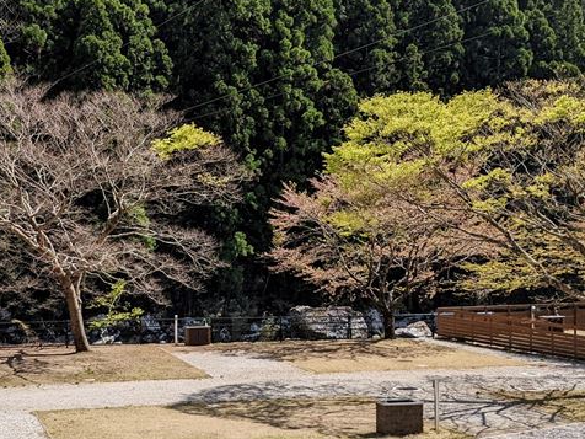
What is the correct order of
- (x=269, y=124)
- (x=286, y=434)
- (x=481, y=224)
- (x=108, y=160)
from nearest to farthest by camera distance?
(x=286, y=434) < (x=481, y=224) < (x=108, y=160) < (x=269, y=124)

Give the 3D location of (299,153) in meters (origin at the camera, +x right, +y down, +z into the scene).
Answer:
(0.20, -2.43, 31.02)

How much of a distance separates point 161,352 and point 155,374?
3.52m

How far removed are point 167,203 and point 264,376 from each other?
10.2 m

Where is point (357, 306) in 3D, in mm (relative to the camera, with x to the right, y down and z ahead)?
(2322, 3230, 31792)

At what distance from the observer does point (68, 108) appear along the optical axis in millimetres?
21700

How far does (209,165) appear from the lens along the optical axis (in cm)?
2892

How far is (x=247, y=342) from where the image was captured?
80.2 ft

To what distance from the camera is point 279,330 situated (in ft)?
85.9

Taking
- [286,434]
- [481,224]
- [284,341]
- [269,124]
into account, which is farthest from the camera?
[269,124]

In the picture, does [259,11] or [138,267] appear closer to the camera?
[138,267]

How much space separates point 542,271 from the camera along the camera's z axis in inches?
600

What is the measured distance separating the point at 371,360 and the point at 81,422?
8994 millimetres

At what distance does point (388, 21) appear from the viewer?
115 ft

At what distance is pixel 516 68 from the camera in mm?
36432

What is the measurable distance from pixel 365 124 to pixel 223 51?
14721mm

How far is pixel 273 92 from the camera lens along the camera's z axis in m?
31.2

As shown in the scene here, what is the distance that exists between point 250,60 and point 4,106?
12.0 meters

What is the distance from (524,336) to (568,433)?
10.4 metres

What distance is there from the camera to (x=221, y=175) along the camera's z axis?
1028 inches

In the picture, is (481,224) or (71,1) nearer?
(481,224)

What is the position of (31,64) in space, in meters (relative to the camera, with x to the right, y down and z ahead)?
(-8.91, -5.30, 27.89)
